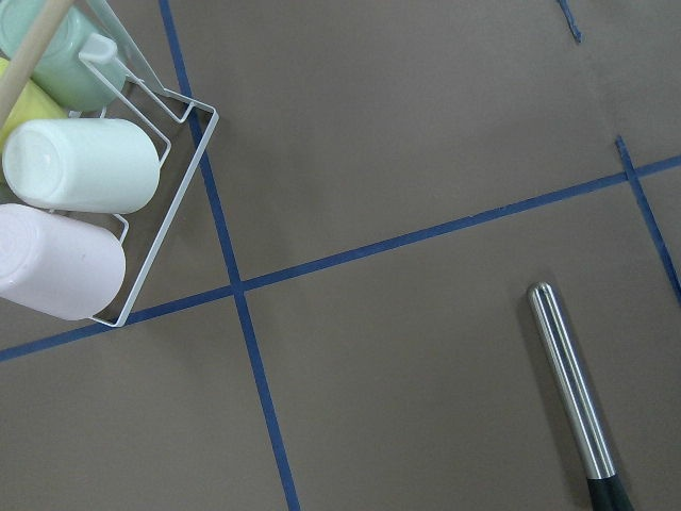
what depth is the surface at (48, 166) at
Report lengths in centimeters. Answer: 31.8 cm.
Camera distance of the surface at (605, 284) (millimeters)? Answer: 469 mm.
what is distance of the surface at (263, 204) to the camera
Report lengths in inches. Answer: 18.8 in.
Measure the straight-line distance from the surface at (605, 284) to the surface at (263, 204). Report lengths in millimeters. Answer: 335 mm.
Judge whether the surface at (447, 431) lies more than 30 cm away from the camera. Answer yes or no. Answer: Yes.
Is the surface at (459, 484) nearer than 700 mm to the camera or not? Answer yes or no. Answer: Yes.
